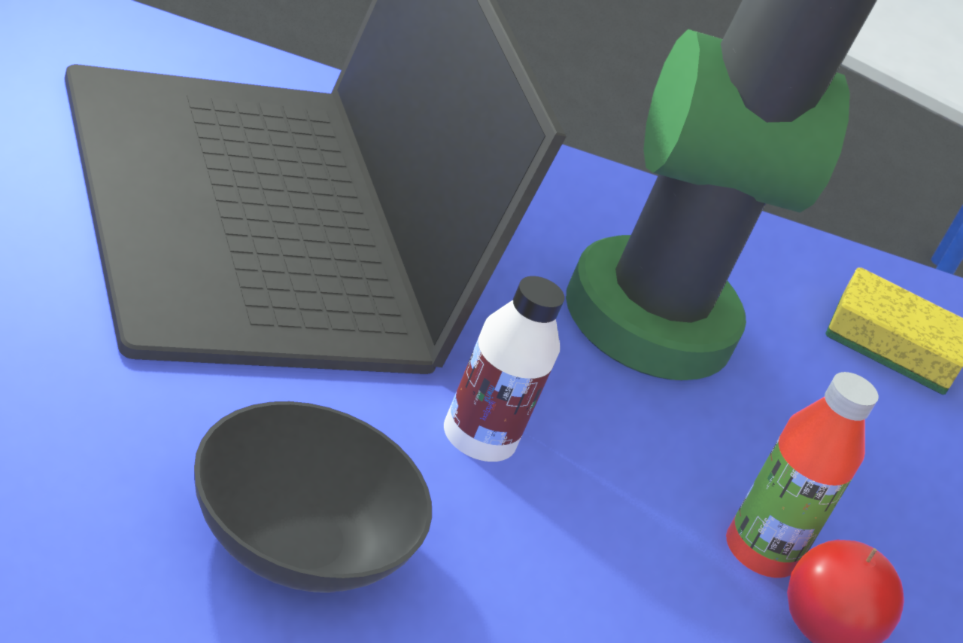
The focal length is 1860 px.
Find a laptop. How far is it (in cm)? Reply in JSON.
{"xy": [317, 196], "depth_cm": 136.0}
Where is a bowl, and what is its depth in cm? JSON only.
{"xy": [311, 495], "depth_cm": 112.9}
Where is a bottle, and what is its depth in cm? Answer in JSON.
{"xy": [803, 479], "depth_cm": 116.4}
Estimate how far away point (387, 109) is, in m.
1.377
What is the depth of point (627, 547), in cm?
119.2
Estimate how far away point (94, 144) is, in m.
1.324
